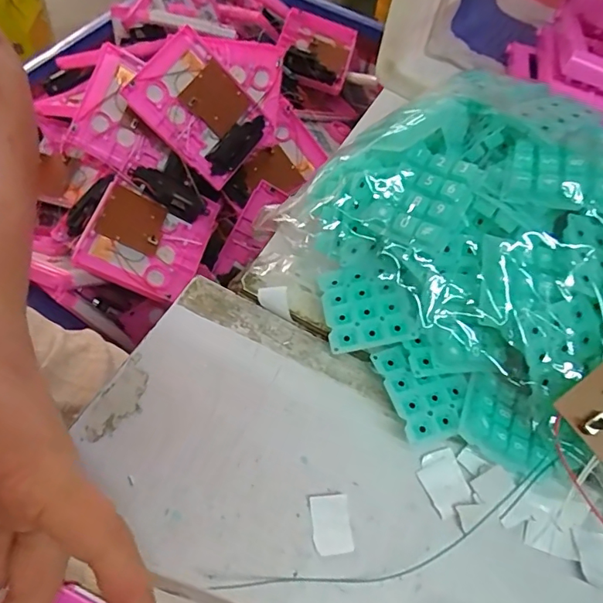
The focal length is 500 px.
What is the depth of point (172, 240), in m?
0.592
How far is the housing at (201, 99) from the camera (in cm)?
63.4
